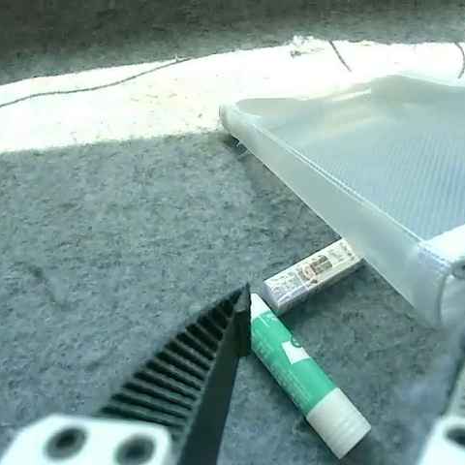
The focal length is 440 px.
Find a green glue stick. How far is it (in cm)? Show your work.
Pixel: (301, 372)
Opposite edges: (282, 388), (314, 360)
Size in pixels = √((314 − 282)² + (388 − 360)²) = 43 px
Actual size ≈ 1.9 cm
Distance = focal length × actual size ÷ size in pixels = 440 × 1.9 ÷ 43 = 19.4 cm
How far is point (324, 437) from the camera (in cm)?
18.4
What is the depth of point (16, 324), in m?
0.228
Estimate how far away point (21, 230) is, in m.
0.261
